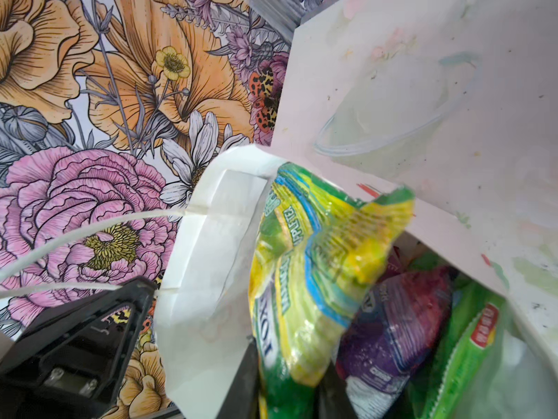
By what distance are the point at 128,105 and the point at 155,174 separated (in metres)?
0.130

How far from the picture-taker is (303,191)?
0.111 metres

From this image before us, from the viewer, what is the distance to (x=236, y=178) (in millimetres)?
174

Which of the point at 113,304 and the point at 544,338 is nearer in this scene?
the point at 113,304

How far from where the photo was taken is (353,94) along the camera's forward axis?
441 mm

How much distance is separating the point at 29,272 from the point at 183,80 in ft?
1.470

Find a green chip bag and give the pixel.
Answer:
(472, 344)

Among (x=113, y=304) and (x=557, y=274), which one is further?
(x=557, y=274)

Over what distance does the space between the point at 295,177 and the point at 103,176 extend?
1.630 feet

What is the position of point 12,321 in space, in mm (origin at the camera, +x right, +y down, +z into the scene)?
(-472, 185, 422)

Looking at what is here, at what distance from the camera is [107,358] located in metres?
0.162

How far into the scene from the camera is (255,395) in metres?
0.060

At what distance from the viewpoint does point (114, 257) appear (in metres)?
0.498

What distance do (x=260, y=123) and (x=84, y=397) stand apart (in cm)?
61.2

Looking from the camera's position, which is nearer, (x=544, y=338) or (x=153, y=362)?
(x=544, y=338)

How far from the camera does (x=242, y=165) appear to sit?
16.8 cm

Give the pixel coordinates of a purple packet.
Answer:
(404, 319)

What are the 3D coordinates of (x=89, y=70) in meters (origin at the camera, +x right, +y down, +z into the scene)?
(-0.334, -0.231, 0.441)

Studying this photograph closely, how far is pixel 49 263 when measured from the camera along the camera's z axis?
1.444 feet
